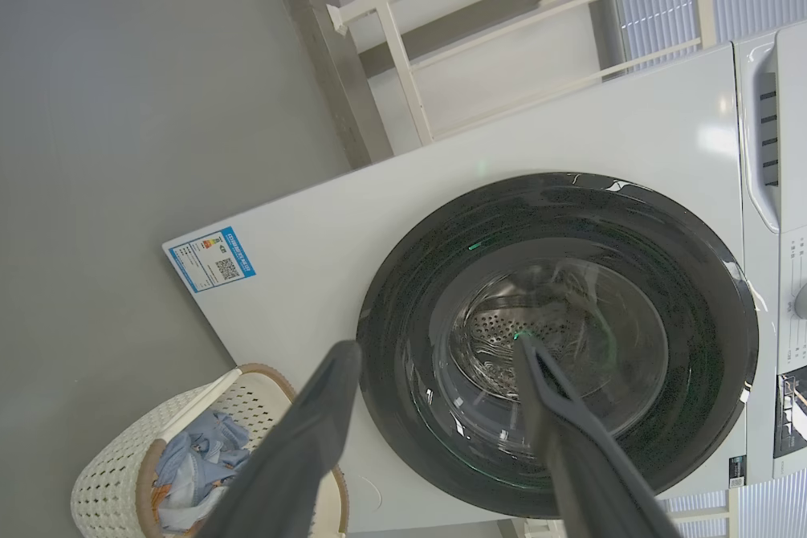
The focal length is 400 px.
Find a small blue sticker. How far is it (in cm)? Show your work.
Position in the image: (210, 259)
Edges: (203, 236), (220, 284)
Span in the image = √((220 − 203)² + (284 − 236)²) = 51 px
Physical span ≈ 6.2 cm
Depth = focal length × physical span / span in the image = 400 × 6.2 / 51 = 48.6 cm
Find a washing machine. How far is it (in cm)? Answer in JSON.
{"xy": [625, 223], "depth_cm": 38.2}
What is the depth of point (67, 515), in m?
0.355
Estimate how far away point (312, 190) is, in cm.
44.3
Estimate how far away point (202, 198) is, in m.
0.607
